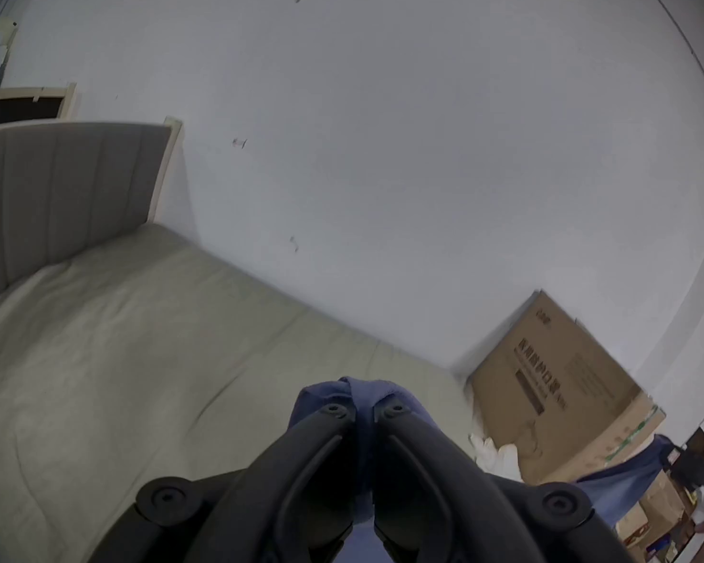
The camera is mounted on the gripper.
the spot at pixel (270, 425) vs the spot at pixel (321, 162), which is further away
Probably the spot at pixel (321, 162).
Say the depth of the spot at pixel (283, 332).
The spot at pixel (283, 332) sits about 30.7 inches away.
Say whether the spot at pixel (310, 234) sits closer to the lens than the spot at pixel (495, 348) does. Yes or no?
yes
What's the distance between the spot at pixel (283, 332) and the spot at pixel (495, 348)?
Around 34.5 inches.
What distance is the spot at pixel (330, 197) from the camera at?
It's 33.8 inches away.
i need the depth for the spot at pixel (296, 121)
I'd say 30.1 inches.
